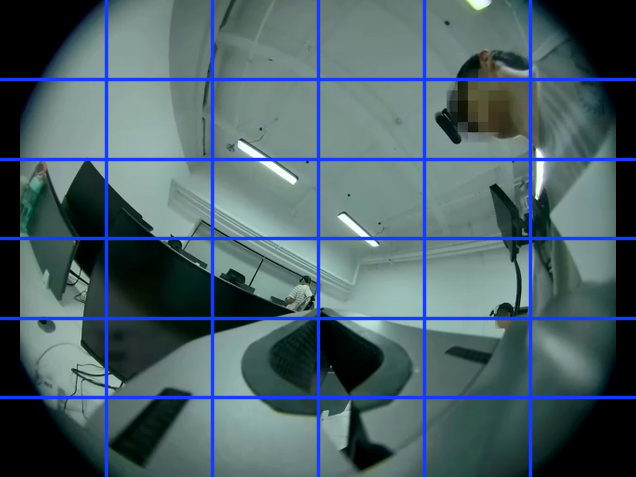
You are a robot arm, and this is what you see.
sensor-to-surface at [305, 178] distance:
2.71 meters
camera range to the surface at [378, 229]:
3.32 meters
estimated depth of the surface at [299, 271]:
3.48 meters
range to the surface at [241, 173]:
3.10 meters
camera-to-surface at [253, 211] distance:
3.09 meters
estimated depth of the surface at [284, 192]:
3.26 meters
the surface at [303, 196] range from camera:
3.17 meters
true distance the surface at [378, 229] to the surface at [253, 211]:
3.05 meters
